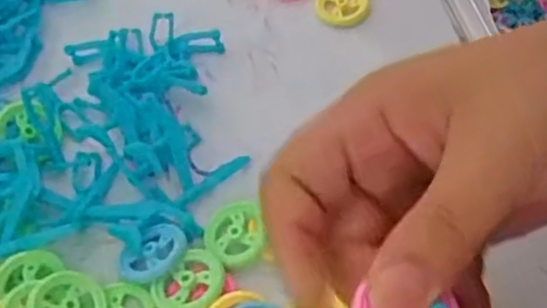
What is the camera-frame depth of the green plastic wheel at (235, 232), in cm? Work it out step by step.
Opposite edges: (234, 202), (234, 271)
Physical span parallel to the image plane: about 2.9 cm
Span in pixels = 271 - 202 = 69 px
Focal length: about 720 px
Depth = focal length * physical span / span in pixels = 720 * 2.9 / 69 = 30.3 cm
